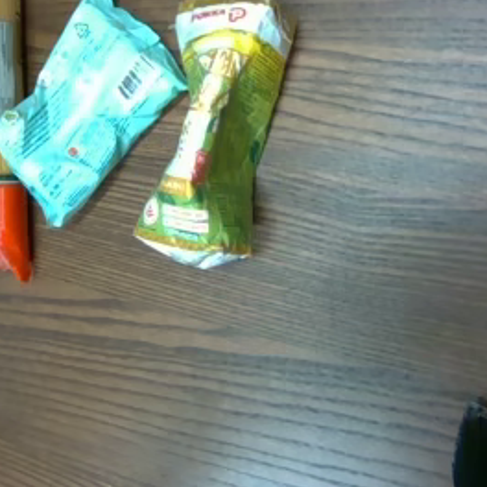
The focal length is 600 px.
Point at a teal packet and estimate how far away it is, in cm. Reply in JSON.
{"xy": [113, 78], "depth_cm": 33.9}
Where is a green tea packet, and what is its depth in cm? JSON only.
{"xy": [235, 30], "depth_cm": 28.3}
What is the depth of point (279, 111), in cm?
32.6
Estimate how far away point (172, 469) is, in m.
0.364
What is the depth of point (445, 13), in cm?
28.9
